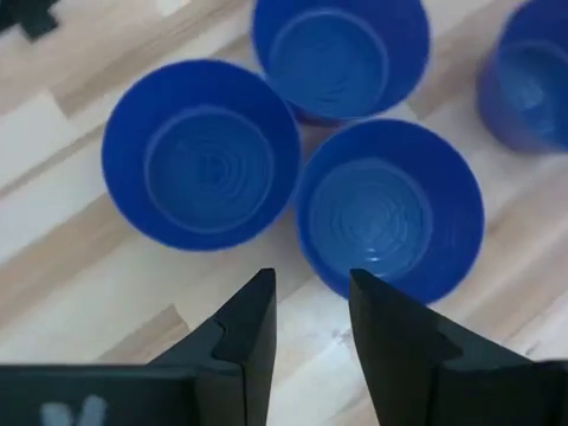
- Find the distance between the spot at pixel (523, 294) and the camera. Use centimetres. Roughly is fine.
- 28cm
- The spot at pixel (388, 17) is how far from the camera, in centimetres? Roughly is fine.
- 28cm
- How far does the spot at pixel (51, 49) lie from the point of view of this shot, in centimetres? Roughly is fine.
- 26cm
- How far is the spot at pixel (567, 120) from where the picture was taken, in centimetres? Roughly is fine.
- 30cm
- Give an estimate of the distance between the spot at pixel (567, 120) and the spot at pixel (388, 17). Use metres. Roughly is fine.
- 0.16m
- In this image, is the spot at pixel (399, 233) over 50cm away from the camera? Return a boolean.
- False
